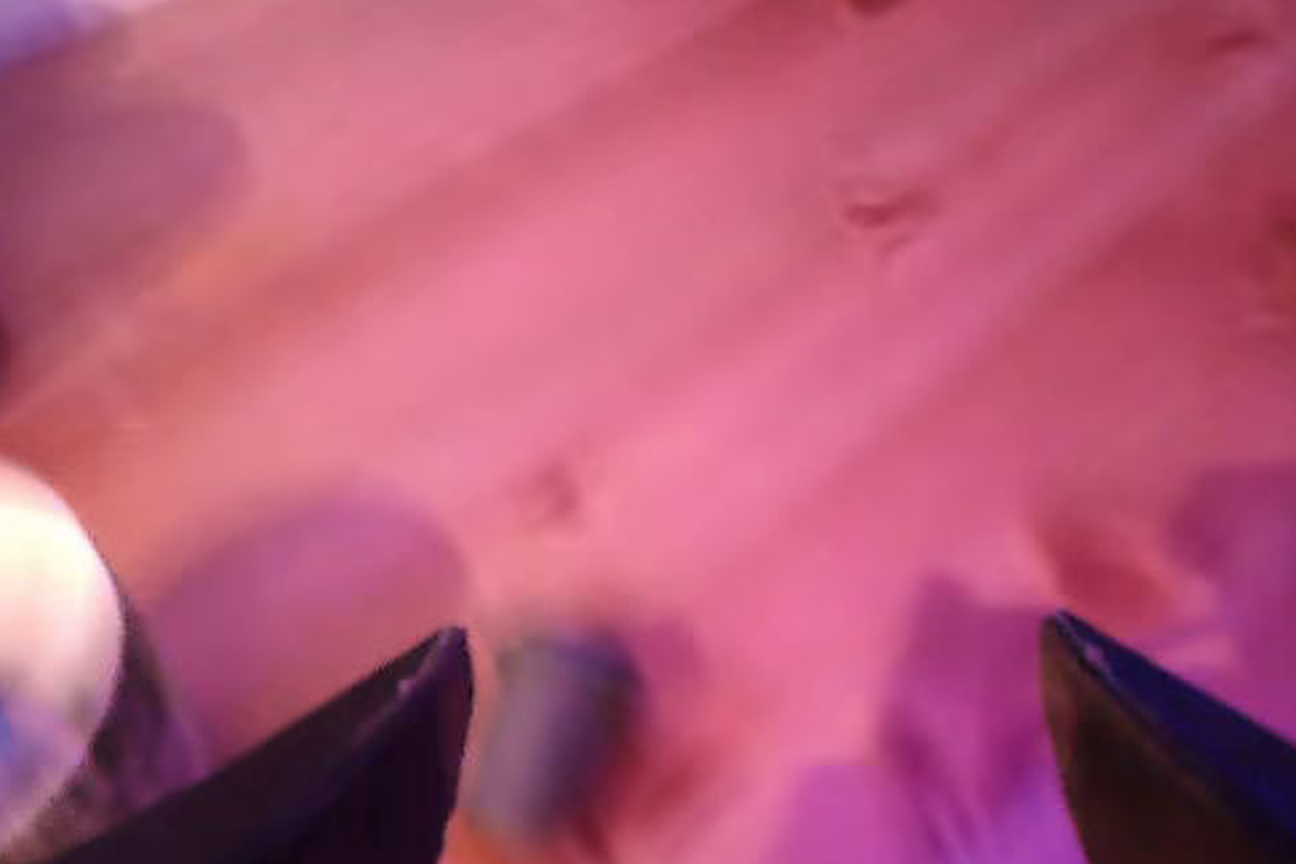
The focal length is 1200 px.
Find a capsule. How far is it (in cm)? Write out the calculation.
Position in the image: (556, 732)
Opposite edges: (516, 840), (584, 632)
Span in the image = √((584 - 516)² + (840 - 632)²) = 219 px
Real span ≈ 4.9 cm
Depth = focal length · real span / span in the image = 1200 · 4.9 / 219 = 26.8 cm
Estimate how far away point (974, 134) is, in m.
0.409
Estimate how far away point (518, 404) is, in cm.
33.7
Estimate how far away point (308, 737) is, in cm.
10.1
